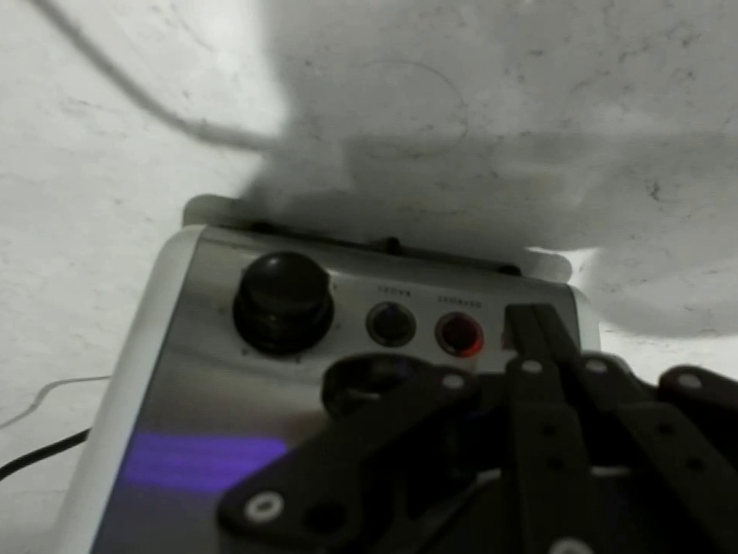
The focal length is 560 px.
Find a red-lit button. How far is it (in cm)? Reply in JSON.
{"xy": [460, 335], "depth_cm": 18.9}
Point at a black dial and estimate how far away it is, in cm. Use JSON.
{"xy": [284, 300], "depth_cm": 15.9}
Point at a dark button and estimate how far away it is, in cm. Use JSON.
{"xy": [390, 323], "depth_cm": 18.4}
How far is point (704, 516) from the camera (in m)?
0.07
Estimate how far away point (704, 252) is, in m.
0.22
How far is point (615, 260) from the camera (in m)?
0.23
